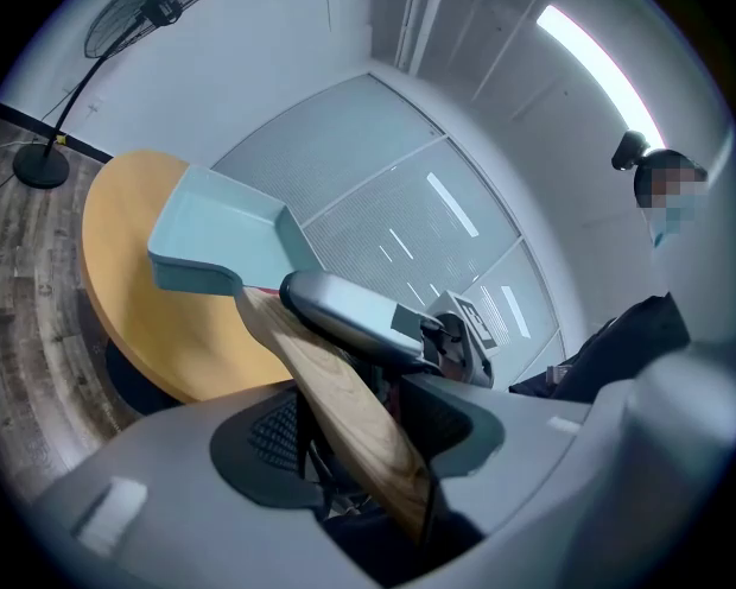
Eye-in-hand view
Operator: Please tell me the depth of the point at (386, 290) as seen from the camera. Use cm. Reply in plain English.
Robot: From the viewpoint of this photo, the point at (386, 290) is 121.7 cm away.
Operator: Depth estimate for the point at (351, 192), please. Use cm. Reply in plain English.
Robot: The point at (351, 192) is at a depth of 116.5 cm.
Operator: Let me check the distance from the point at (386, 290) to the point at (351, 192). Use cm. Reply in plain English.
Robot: The distance of the point at (386, 290) from the point at (351, 192) is about 73.6 cm.
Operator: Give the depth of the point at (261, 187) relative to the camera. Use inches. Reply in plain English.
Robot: The distance between the lens and the point at (261, 187) is 43.8 in.
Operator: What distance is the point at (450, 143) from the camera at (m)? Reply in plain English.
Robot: The point at (450, 143) has a depth from the camera of 1.196 m.
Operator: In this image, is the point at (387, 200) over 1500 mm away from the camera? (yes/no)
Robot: no
